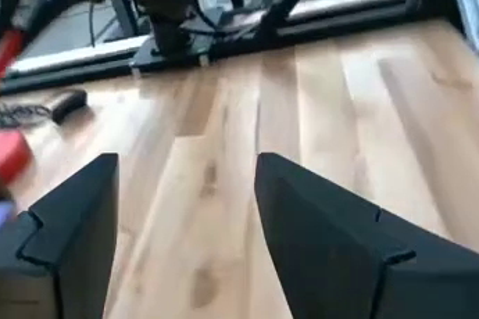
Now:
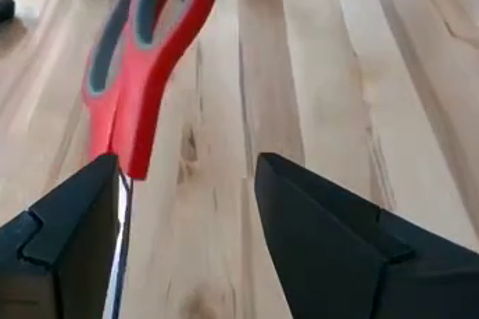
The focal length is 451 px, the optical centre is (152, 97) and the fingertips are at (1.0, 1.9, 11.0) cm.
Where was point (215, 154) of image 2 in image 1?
[231, 179]
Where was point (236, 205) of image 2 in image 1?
[243, 211]
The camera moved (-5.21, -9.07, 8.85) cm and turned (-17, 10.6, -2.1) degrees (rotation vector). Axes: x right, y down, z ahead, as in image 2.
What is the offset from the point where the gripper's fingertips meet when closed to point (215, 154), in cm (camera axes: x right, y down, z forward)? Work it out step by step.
Same point in image 1: (231, 179)
Lens distortion: small
Without the rotation = (231, 179) rotated by (17, -10.6, 2.1) degrees = (145, 45)
Disparity in y = 45 - 154 = -109 px
Pixels from centre = 45 - 97 = -52 px
Depth = (focal length * move down - pixels from centre * move ahead) / disparity = (451 * (-9.07) - (-52) * 8.85) / (-109) = (-4090.57 - (-460.2)) / (-109) = -3630.37 / (-109) = 33.3 cm
Right of the camera = (x - centre x) * depth / focal length = (215 - 152) * 33.3 / 451 = 4.7 cm
Down from the camera = (y - centre y) * depth / focal length = (154 - 97) * 33.3 / 451 = 4.2 cm
Offset = (right, down, depth) - fingertips = (4.7, 4.2, 33.3) - (1.0, 1.9, 11.0) = (3.7, 2.3, 22.3) cm
If I closed now, would that point be between the fingertips? no
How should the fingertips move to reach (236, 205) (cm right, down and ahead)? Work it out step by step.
Same point in image 1: (243, 211)
Lens distortion: small
Without the rotation = (243, 211) rotated by (17, -10.6, 2.1) degrees = (155, 75)
Disparity in y = 75 - 205 = -130 px
Pixels from centre = 75 - 97 = -22 px
Depth = (focal length * move down - pixels from centre * move ahead) / disparity = (451 * (-9.07) - (-22) * 8.85) / (-130) = (-4090.57 - (-194.7)) / (-130) = -3895.87 / (-130) = 30.0 cm
Right of the camera = (x - centre x) * depth / focal length = (236 - 152) * 30.0 / 451 = 5.6 cm
Down from the camera = (y - centre y) * depth / focal length = (205 - 97) * 30.0 / 451 = 7.2 cm
Offset = (right, down, depth) - fingertips = (5.6, 7.2, 30.0) - (1.0, 1.9, 11.0) = (4.6, 5.3, 19.0) cm
If I closed now, would that point be between the fingertips? no
